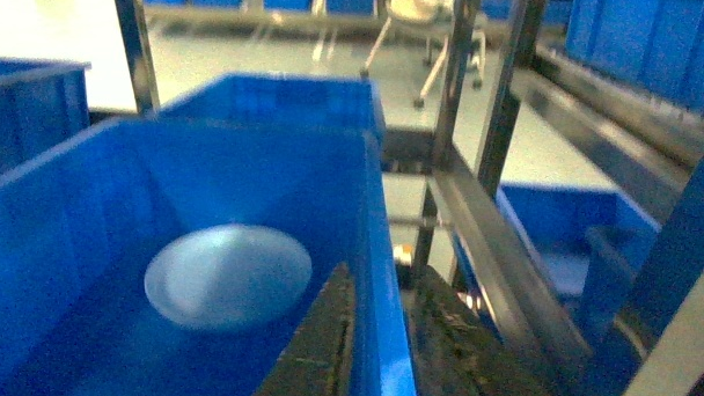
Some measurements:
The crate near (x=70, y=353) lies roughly seventeen inches from the fingertips.
